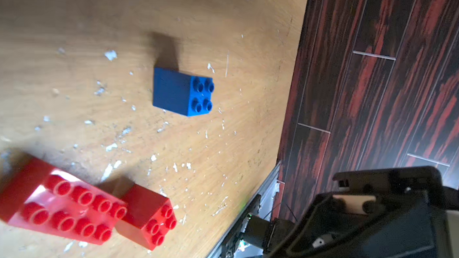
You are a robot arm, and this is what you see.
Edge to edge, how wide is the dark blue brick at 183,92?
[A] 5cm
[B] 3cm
B
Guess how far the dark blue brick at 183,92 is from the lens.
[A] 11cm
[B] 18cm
B
